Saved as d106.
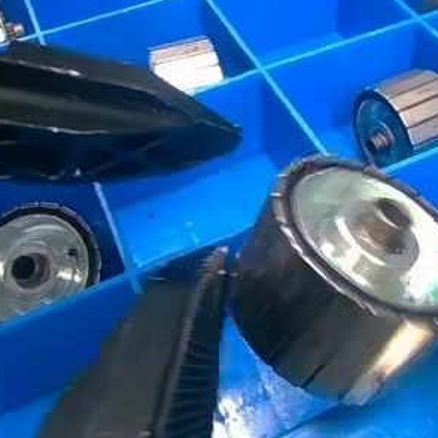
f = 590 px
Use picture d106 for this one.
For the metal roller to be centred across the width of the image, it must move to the left.
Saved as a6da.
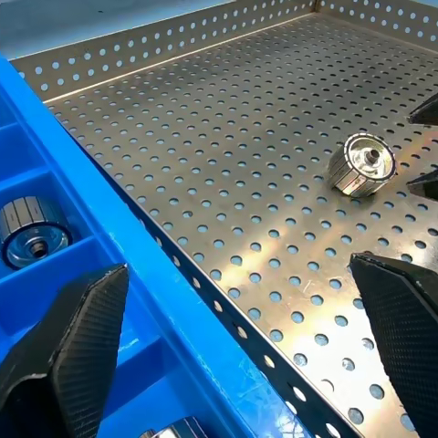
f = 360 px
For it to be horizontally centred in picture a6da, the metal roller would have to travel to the left.
